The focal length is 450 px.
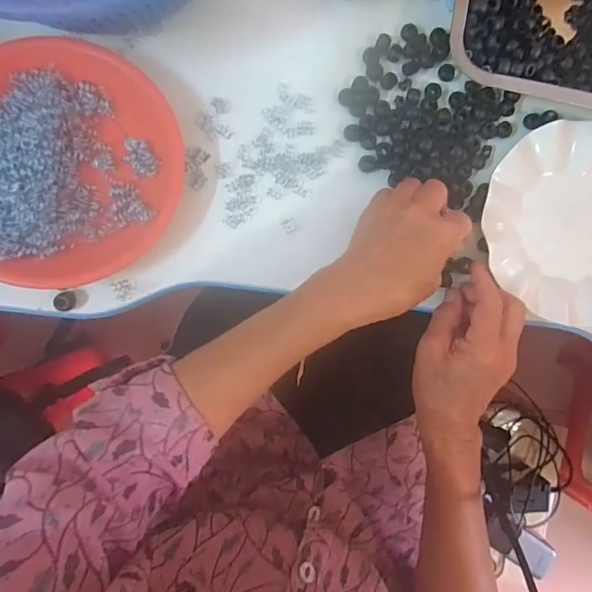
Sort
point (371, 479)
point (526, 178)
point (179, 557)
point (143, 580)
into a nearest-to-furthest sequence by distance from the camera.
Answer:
point (143, 580) → point (179, 557) → point (526, 178) → point (371, 479)

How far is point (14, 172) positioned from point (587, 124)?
0.48m

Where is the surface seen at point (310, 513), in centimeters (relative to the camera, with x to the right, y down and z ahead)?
(1.7, 18.4, 41.3)

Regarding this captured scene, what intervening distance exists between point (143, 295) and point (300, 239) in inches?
5.57

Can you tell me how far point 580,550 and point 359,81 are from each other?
53.37 inches

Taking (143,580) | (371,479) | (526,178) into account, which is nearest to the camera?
(143,580)

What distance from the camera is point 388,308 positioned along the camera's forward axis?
1.025 ft

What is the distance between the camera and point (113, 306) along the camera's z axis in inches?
16.02

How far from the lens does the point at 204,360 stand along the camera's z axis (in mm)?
339

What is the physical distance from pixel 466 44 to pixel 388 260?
8.11 inches

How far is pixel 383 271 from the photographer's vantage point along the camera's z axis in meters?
0.30

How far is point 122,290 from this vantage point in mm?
407

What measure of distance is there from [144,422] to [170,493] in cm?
7.0

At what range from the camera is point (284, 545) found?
1.168 feet

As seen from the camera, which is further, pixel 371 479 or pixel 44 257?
pixel 371 479

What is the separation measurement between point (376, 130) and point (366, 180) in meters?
0.05

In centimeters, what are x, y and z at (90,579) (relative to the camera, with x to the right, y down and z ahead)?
(-10.7, 15.1, 28.4)

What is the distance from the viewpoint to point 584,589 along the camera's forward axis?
1144 mm

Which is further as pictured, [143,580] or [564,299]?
[564,299]

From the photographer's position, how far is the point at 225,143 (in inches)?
15.58

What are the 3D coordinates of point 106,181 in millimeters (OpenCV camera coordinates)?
(-156, -100, 398)

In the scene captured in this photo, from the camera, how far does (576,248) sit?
0.38 metres

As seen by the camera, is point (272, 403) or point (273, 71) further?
point (272, 403)
